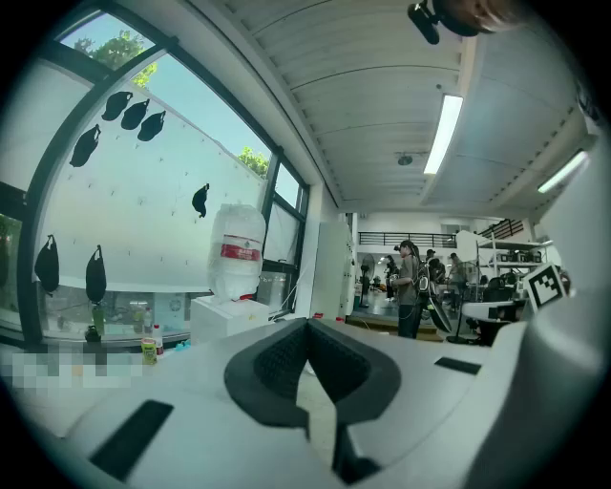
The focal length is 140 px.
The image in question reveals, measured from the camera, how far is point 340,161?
2324mm

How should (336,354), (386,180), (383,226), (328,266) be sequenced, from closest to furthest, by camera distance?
(336,354)
(328,266)
(386,180)
(383,226)

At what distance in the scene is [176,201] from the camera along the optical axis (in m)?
0.805

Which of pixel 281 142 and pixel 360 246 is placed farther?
pixel 360 246

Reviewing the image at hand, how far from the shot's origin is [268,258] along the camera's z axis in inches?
67.37

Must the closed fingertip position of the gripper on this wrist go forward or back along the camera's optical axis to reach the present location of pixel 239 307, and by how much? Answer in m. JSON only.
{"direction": "forward", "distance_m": 0.505}

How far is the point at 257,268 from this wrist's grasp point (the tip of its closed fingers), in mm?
670

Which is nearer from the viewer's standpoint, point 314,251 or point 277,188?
point 277,188

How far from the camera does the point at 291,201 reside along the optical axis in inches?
88.21

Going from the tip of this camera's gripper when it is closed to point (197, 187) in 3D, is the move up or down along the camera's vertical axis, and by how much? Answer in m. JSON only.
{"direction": "up", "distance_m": 0.505}

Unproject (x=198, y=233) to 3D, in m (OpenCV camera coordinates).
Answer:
(-0.834, -0.089, 0.981)

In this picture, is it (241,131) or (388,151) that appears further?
(388,151)

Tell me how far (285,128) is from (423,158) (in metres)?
2.154

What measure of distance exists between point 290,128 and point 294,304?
2508mm

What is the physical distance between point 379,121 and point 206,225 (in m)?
2.297

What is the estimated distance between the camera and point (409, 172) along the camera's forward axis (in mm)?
2137

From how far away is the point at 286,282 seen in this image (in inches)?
88.05

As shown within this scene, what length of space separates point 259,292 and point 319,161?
2160mm

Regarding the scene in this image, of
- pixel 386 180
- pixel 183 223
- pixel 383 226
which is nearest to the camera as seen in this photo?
pixel 183 223

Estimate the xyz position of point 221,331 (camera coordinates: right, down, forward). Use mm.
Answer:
(-339, 355, 486)

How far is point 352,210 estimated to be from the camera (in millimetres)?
3496

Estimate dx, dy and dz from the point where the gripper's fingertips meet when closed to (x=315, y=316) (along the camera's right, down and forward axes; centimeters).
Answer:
(13.4, 87.4, 163.2)

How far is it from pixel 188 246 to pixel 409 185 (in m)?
3.650

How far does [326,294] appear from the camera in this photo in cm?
208.6

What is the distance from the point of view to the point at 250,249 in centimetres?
66.5

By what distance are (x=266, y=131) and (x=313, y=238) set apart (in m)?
1.694

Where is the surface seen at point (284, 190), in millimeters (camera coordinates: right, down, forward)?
(-290, -806, 2050)
